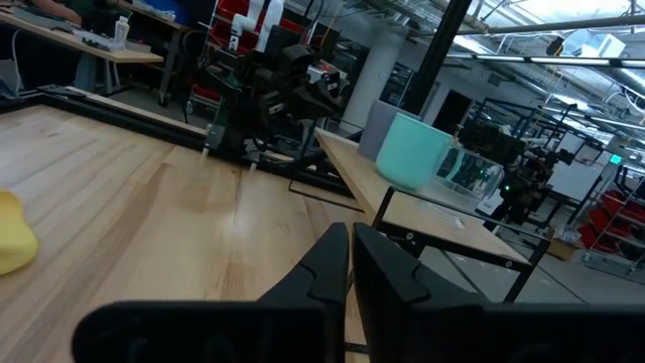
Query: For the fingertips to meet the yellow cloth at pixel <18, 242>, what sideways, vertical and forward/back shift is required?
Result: left: 0.282 m / down: 0.091 m / forward: 0.154 m
